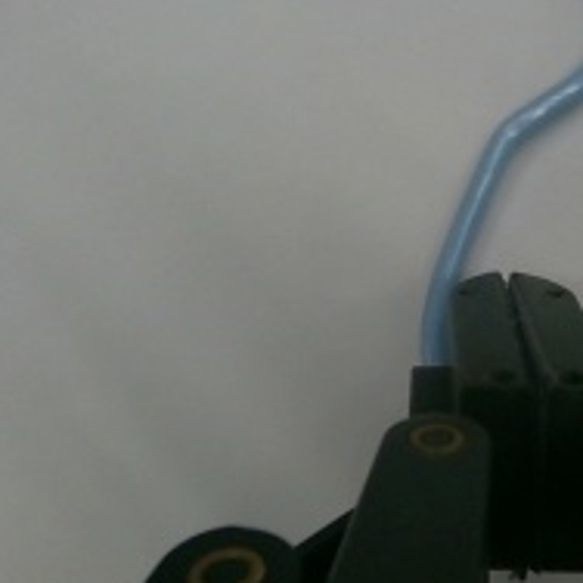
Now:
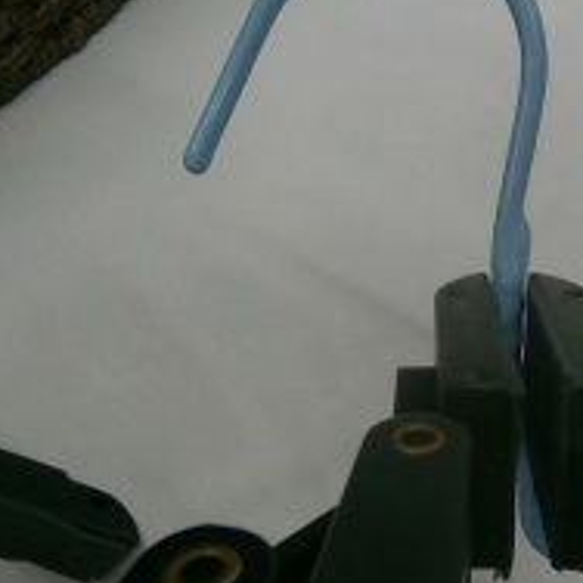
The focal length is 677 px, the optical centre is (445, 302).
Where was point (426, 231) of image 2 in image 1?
out of view
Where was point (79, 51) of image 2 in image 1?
out of view
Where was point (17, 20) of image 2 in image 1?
out of view
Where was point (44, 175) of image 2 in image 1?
out of view
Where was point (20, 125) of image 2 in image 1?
out of view
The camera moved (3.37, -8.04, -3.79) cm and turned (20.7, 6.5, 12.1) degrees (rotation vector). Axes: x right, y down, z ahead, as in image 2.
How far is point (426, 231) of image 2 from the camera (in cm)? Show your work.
In image 1: out of view, so can't triangulate
Depth: about 20.8 cm
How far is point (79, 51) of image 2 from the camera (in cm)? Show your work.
In image 1: out of view, so can't triangulate
Depth: about 26.7 cm
